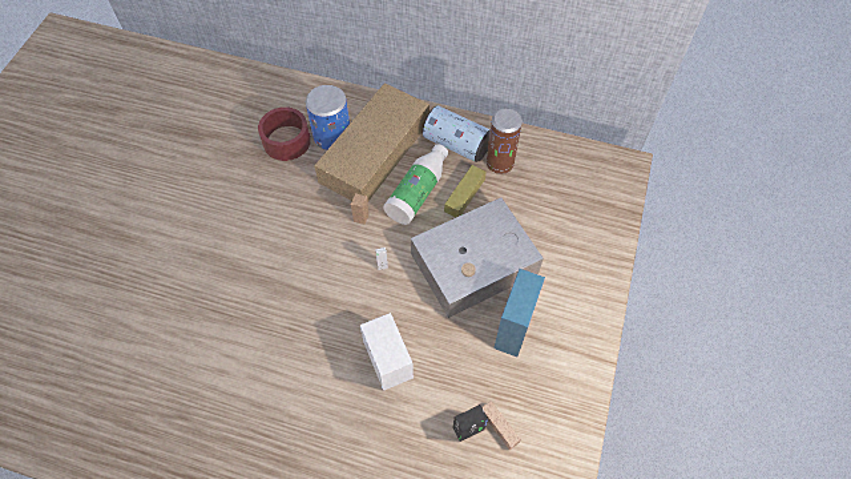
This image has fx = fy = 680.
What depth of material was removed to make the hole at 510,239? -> 0.3 cm
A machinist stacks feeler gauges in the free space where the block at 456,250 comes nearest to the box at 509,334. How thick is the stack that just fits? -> 2.5 cm
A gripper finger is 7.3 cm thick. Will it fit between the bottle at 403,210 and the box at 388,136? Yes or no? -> No
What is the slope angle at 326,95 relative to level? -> 0 deg
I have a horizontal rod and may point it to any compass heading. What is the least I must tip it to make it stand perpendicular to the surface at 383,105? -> 90 deg
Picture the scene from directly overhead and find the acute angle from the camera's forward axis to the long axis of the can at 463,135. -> 59 deg
